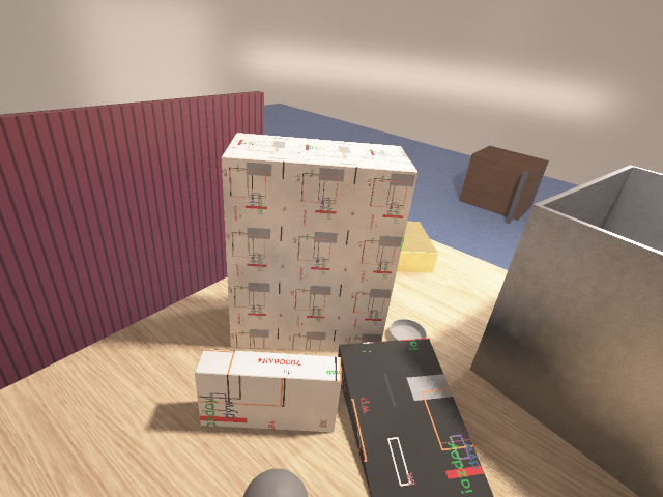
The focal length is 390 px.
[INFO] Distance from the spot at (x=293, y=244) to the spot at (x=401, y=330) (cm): 22.9 cm
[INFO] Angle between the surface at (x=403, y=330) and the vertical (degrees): 89°
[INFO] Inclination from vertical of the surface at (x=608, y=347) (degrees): 0°
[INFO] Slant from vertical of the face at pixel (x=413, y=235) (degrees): 90°
